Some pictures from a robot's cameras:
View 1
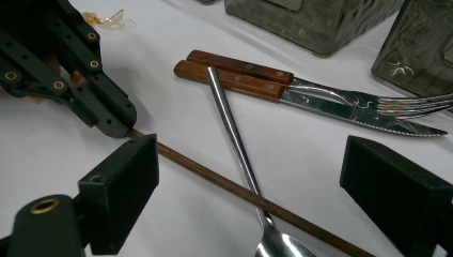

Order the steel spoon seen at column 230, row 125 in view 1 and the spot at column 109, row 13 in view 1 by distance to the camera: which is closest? The steel spoon seen at column 230, row 125 in view 1
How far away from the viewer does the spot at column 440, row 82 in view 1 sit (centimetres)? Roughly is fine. 15 cm
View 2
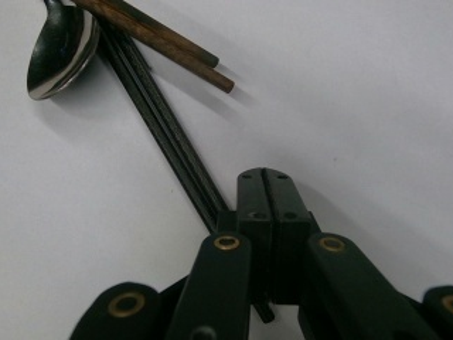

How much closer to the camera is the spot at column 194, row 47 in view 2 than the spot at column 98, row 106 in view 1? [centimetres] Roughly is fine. 4 cm
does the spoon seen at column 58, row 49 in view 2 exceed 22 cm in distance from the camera No
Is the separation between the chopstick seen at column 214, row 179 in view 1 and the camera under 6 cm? No
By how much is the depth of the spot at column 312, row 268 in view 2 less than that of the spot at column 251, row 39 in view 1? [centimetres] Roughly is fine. 18 cm
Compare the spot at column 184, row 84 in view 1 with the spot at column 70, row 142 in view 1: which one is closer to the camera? The spot at column 70, row 142 in view 1
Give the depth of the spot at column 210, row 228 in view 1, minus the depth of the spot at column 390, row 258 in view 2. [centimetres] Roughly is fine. 2 cm
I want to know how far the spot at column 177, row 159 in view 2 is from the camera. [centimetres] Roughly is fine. 12 cm
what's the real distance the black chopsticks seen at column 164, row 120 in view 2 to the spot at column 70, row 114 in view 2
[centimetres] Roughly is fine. 4 cm
